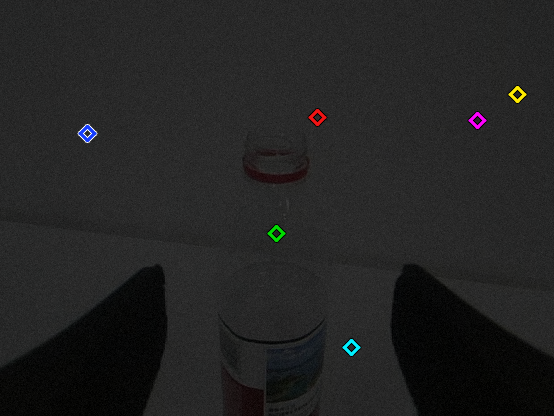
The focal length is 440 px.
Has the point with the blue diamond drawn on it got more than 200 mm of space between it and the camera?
yes
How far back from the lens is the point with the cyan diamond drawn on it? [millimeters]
381 mm
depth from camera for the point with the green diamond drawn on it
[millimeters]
212 mm
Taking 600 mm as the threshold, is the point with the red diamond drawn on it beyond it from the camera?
no
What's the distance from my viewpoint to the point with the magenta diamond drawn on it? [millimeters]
388 mm
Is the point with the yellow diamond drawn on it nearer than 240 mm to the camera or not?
no
